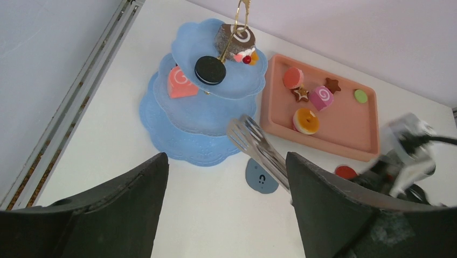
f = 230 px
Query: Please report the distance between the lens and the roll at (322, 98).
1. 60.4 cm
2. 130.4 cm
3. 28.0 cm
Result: 1. 60.4 cm
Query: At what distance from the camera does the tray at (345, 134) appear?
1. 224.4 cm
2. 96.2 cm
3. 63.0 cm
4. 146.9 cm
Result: 3. 63.0 cm
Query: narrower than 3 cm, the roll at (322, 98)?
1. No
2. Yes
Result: 1. No
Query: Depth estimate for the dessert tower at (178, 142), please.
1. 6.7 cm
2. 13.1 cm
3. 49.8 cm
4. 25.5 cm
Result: 3. 49.8 cm
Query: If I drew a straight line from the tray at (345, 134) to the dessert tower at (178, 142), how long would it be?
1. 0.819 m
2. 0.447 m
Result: 2. 0.447 m
